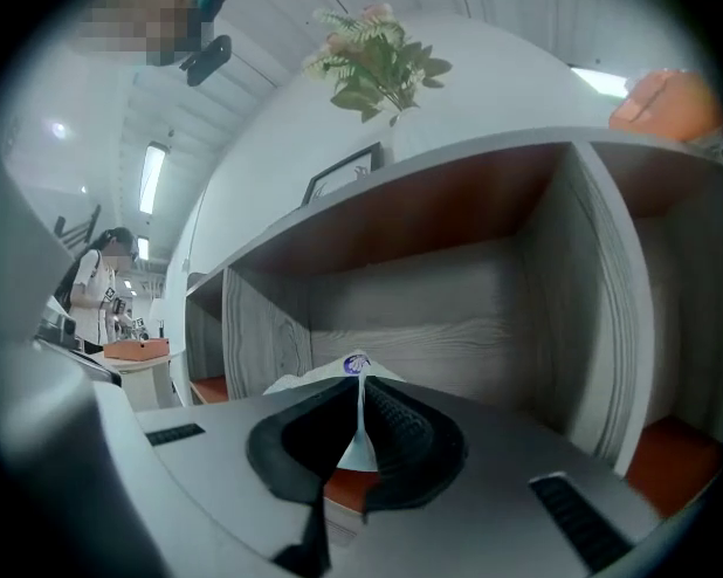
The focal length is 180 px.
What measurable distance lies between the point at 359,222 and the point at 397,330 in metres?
0.134

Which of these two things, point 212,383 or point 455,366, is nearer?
point 455,366

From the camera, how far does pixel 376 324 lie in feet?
0.725

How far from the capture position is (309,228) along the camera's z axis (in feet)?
0.427

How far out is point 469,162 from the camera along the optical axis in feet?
0.229

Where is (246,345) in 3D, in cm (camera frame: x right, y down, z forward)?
(-13.8, 6.8, 18.6)

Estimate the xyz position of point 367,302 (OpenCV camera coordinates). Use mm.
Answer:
(8, 18, 230)

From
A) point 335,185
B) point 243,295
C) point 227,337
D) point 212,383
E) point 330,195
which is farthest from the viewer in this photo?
point 212,383

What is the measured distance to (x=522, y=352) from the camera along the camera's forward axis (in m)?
0.134

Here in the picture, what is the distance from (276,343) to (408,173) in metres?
0.242

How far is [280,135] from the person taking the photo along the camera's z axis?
1.604ft

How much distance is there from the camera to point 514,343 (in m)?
0.140

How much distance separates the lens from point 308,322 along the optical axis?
278 millimetres

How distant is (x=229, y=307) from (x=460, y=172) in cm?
24.2

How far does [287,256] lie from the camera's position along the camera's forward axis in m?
0.179

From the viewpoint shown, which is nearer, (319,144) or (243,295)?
(243,295)

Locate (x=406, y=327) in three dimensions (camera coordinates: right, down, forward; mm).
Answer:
(53, 45, 201)

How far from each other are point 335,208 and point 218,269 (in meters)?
0.197

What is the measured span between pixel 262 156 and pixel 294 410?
801 mm

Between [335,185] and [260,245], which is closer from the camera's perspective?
[260,245]

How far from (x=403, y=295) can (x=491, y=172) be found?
0.504 ft

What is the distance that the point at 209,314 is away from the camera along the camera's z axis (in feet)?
1.228

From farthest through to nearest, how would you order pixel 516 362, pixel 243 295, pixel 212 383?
1. pixel 212 383
2. pixel 243 295
3. pixel 516 362
